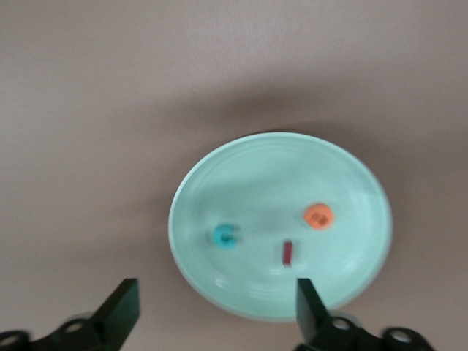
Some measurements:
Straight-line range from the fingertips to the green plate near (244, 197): 0.110 m.
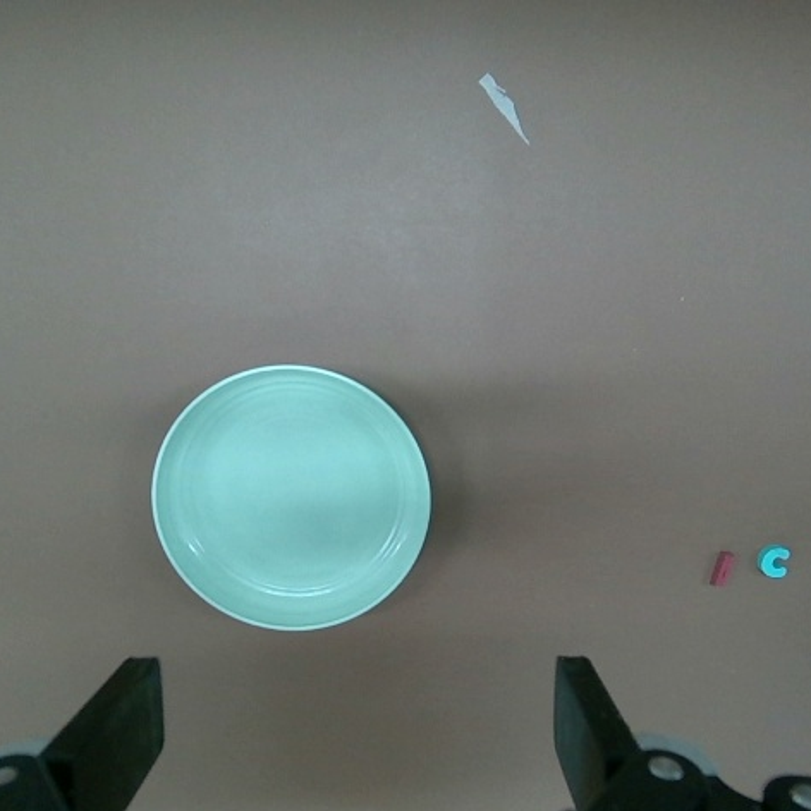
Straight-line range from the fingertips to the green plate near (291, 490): 0.339 m.
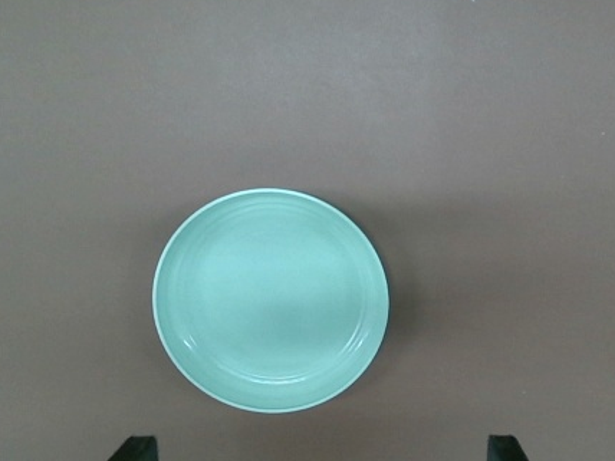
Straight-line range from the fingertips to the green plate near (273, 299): 0.332 m.
